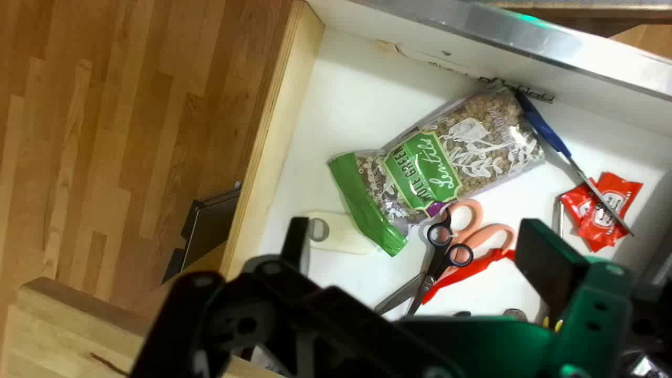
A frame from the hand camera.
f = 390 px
Prompt: Which is closer: the point at (124, 125), the lentil bag at pixel (435, 163)?
A) the point at (124, 125) B) the lentil bag at pixel (435, 163)
Response: B

Prompt: Please report the distance between the lens and the point at (111, 102).
A) 1370 mm B) 923 mm
Response: A

Prompt: How far off is the point at (49, 354) from whoever took this picture?
A) 353 mm B) 225 mm C) 552 mm D) 863 mm
Response: A

